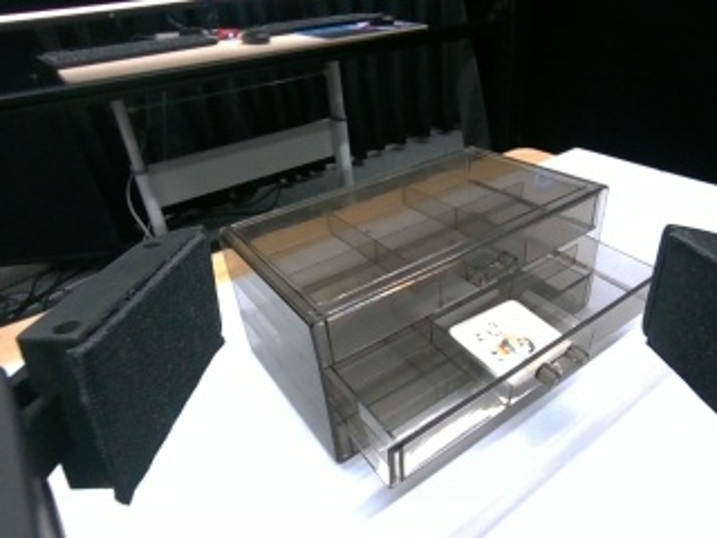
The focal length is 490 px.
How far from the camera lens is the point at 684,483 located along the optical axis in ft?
0.794

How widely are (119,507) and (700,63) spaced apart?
134.4 cm

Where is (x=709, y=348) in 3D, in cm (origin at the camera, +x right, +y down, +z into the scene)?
(5.9, 1.3, 7.7)

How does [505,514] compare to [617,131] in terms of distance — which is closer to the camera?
[505,514]

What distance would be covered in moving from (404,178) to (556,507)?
25.4 cm

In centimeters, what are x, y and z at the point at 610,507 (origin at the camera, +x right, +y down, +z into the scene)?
(12.9, 12.2, 23.8)

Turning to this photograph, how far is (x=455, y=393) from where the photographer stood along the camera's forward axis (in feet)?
1.027

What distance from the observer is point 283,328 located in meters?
0.271

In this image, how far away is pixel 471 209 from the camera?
35.9 centimetres

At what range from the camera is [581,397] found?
30.0 centimetres

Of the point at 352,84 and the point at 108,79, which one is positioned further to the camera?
the point at 352,84

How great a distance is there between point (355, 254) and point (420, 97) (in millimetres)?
2674

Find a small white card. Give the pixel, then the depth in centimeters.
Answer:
(500, 335), 29.6 centimeters

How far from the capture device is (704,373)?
0.079 m

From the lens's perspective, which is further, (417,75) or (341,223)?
(417,75)

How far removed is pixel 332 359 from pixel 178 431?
13.7 centimetres

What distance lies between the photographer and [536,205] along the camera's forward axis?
35.0 cm

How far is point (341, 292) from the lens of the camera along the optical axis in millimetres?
276
